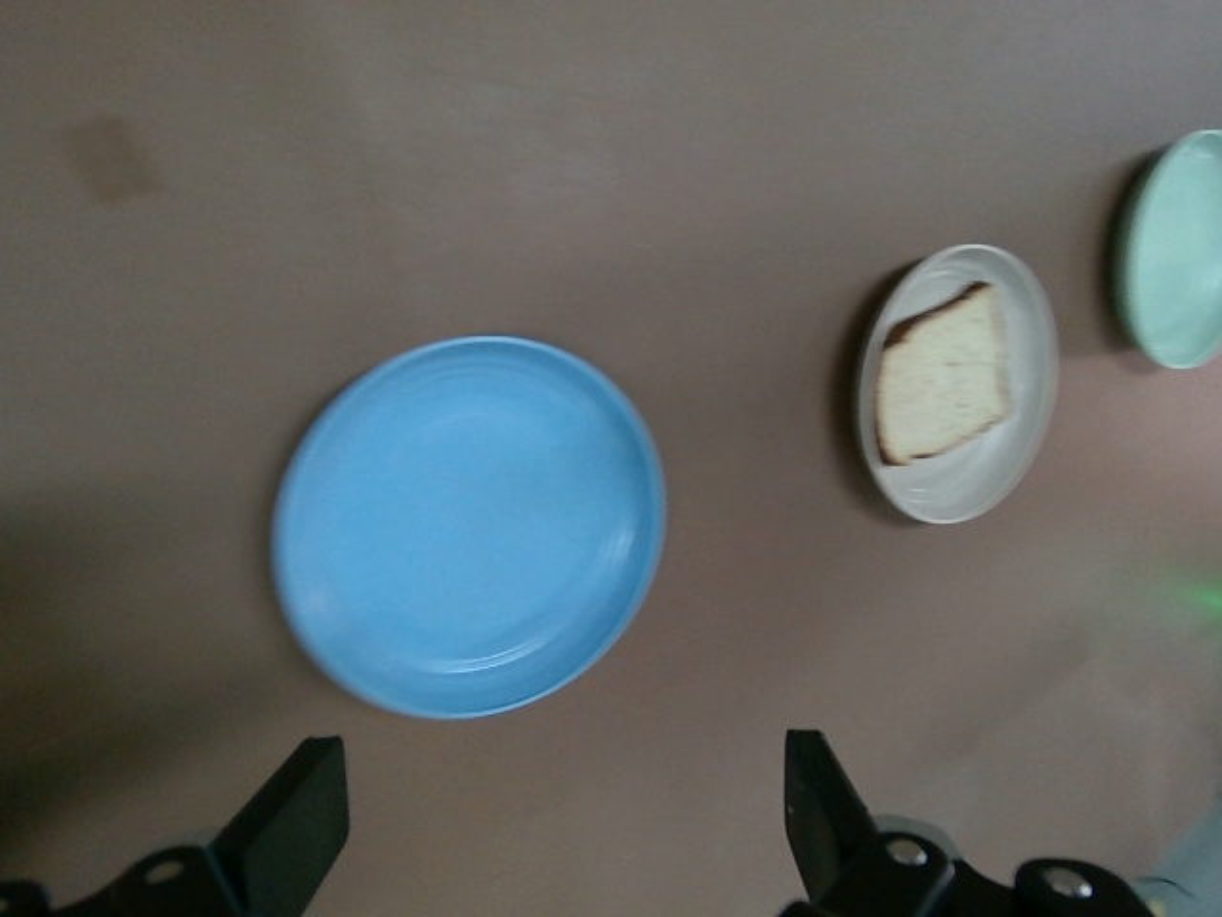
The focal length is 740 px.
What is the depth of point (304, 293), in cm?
34.1
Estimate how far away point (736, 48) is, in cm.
42.2
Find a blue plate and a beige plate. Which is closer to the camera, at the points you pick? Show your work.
Blue plate: pixel (468, 526), depth ~ 39.0 cm
Beige plate: pixel (993, 469), depth ~ 56.9 cm
Comparison: 39.0 < 56.9
Closer to the camera: blue plate
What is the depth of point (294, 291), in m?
0.338
